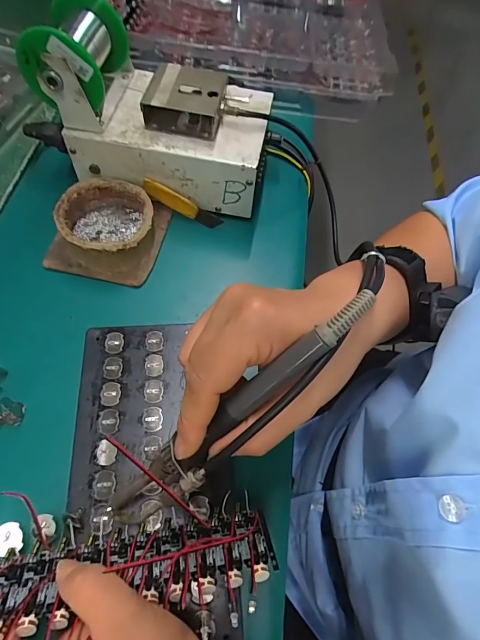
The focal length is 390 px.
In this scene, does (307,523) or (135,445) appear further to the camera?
(307,523)

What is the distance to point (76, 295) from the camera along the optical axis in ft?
1.158

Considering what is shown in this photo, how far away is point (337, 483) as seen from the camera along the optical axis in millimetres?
334

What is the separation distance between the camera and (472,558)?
0.558 feet

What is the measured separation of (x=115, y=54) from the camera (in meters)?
0.376

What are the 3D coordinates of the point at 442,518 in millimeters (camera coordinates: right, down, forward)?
(95, 93, 184)

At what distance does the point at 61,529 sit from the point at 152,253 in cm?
23.5

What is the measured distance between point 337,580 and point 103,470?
0.678 ft

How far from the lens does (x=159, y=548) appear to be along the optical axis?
242 millimetres

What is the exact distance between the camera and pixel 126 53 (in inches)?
14.77

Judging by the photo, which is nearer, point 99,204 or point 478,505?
point 478,505

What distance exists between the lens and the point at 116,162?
366 mm

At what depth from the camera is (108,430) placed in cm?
28.3

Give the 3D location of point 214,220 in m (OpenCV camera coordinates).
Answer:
(-0.026, -0.100, 0.393)

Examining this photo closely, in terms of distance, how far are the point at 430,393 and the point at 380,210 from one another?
507mm

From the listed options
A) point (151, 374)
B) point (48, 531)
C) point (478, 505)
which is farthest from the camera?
point (151, 374)

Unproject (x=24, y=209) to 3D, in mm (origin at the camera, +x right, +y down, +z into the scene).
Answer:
(-217, -111, 394)

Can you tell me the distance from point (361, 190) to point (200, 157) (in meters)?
0.349

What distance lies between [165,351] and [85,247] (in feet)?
0.374

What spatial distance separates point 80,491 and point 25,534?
3.8 centimetres

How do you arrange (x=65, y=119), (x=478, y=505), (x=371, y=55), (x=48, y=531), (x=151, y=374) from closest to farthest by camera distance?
(x=478, y=505) < (x=48, y=531) < (x=151, y=374) < (x=65, y=119) < (x=371, y=55)

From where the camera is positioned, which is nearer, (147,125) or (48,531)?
(48,531)

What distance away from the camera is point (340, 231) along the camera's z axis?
663 mm
